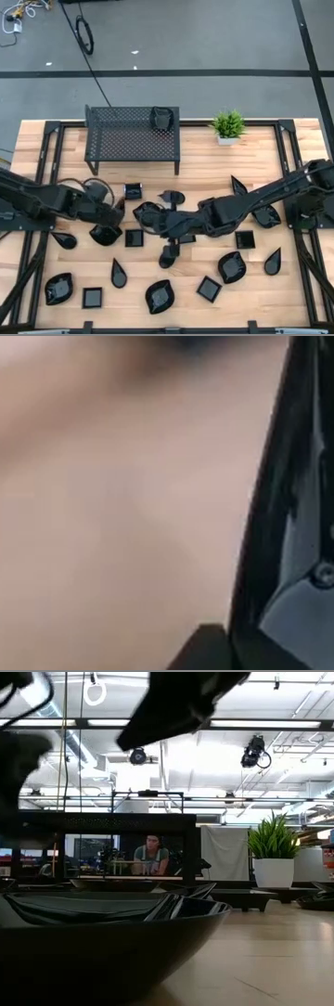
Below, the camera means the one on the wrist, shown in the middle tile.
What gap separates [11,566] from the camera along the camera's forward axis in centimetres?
16.2

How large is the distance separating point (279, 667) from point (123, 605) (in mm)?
88

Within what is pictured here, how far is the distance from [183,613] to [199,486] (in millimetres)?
34

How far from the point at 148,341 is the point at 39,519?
5.6 cm

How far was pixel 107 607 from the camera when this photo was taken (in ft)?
0.551

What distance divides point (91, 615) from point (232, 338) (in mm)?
85

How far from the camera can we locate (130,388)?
0.580ft

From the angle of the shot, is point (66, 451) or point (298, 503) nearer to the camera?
point (298, 503)

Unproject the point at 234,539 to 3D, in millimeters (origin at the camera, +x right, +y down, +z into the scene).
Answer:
(18, 10, 181)

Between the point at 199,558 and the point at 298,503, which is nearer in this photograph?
the point at 298,503

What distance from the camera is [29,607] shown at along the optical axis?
16.2 cm

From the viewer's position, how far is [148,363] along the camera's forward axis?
0.179 m

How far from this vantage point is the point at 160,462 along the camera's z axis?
0.581 ft

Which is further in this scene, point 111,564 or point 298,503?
point 111,564

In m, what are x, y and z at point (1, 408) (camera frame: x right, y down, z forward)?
(-0.041, -0.023, 0.166)

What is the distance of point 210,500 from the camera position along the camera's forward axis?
180mm

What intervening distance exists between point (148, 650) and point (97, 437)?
0.185 ft

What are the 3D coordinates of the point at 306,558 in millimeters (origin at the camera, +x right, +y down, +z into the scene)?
(23, 9, 107)

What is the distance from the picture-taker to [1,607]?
6.31 inches

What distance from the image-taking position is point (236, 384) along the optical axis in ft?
0.611

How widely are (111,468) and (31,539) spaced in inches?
1.09
